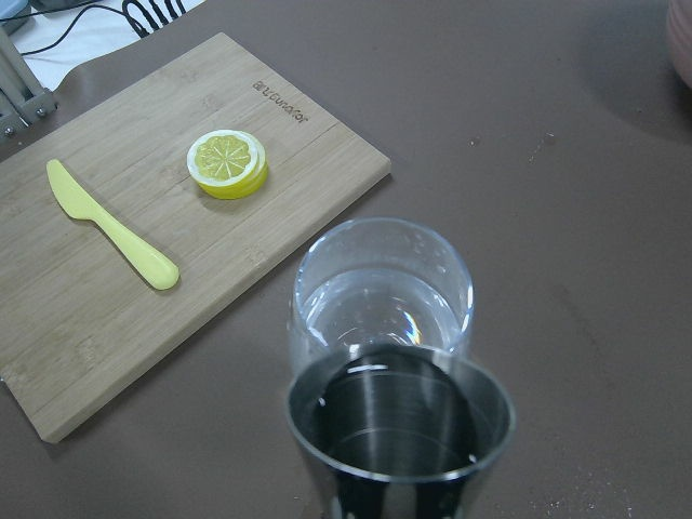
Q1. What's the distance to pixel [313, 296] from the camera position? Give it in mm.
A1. Somewhere near 195 millimetres.

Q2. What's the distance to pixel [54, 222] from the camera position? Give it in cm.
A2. Somewhere near 40.5 centimetres.

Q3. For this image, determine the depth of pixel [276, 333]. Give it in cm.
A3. 37.5 centimetres or so.

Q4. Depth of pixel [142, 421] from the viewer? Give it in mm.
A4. Looks like 346 millimetres.

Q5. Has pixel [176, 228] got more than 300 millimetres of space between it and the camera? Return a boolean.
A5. True

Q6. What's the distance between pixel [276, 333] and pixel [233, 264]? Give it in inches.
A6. They're about 2.5 inches apart.

